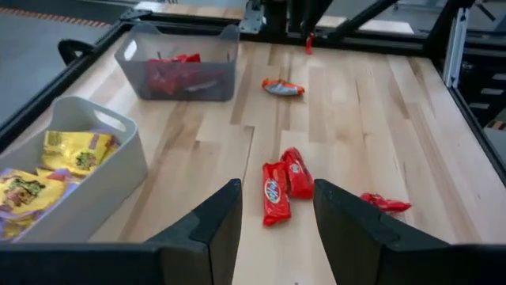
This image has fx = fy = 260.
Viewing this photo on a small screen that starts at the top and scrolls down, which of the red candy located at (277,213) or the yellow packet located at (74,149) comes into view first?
The yellow packet
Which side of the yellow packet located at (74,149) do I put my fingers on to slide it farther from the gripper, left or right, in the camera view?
Right
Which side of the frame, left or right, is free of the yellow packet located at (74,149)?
Right
